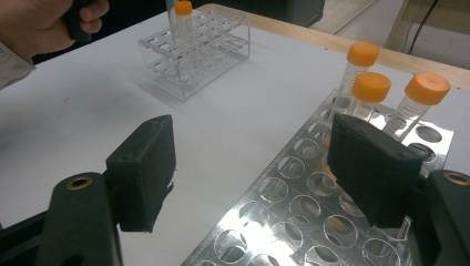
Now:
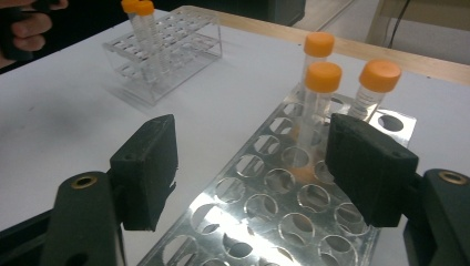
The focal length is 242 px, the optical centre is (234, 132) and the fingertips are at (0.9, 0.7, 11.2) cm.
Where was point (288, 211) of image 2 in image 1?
[331, 213]
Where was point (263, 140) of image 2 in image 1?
[303, 143]
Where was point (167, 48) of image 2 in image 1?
[200, 47]
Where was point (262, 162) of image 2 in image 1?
[303, 164]
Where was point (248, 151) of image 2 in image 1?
[288, 153]
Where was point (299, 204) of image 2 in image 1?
[342, 207]
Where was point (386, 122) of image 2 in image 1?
[424, 133]
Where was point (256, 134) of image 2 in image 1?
[295, 137]
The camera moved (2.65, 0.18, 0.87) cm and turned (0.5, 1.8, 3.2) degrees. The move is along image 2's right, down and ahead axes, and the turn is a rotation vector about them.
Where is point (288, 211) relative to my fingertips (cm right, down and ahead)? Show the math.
In image 1: (331, 213)
Lens distortion: small
Corrected for the turn = (331, 213) rotated by (-0.5, -1.8, -3.2) degrees = (327, 209)
Parallax in x = 327 - 288 = 39 px
Pixels from centre = 327 - 234 = 93 px
Depth = (focal length · move right - pixels from centre · move ahead) / parallax = (242 · 2.65 - 93 · 0.87) / 39 = (641.3 - 80.91) / 39 = 560.39 / 39 = 14.4 cm
Right of the camera = (x - centre x) · depth / focal length = (288 - 234) · 14.4 / 242 = 3.2 cm
Down from the camera = (y - centre y) · depth / focal length = (211 - 132) · 14.4 / 242 = 4.7 cm
Offset = (right, down, depth) - fingertips = (3.2, 4.7, 14.4) - (0.9, 0.7, 11.2) = (2.3, 4.0, 3.2) cm
Is that point where the fingertips would close? no
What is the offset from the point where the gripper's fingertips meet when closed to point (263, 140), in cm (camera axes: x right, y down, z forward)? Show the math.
In image 1: (303, 143)
Lens distortion: small
Corrected for the turn = (303, 143) rotated by (-0.5, -1.8, -3.2) degrees = (295, 141)
Parallax in x = 295 - 263 = 32 px
Pixels from centre = 295 - 234 = 61 px
Depth = (focal length · move right - pixels from centre · move ahead) / parallax = (242 · 2.65 - 61 · 0.87) / 32 = (641.3 - 53.07) / 32 = 588.23 / 32 = 18.4 cm
Right of the camera = (x - centre x) · depth / focal length = (263 - 234) · 18.4 / 242 = 2.2 cm
Down from the camera = (y - centre y) · depth / focal length = (140 - 132) · 18.4 / 242 = 0.6 cm
Offset = (right, down, depth) - fingertips = (2.2, 0.6, 18.4) - (0.9, 0.7, 11.2) = (1.3, -0.1, 7.2) cm
Is that point where the fingertips would close? no
